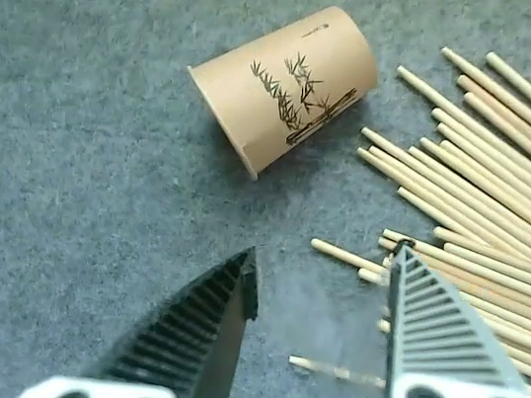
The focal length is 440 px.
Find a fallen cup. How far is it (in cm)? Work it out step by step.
Pixel: (285, 87)
Opposite edges: (220, 124), (364, 38)
Apparent size = sqrt((364 - 220)**2 + (124 - 38)**2) = 168 px
Physical size ~ 9.1 cm
Depth = focal length * physical size / apparent size = 440 * 9.1 / 168 = 23.8 cm
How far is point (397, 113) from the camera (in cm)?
26.9
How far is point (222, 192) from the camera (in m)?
0.284
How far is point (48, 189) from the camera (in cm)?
31.2
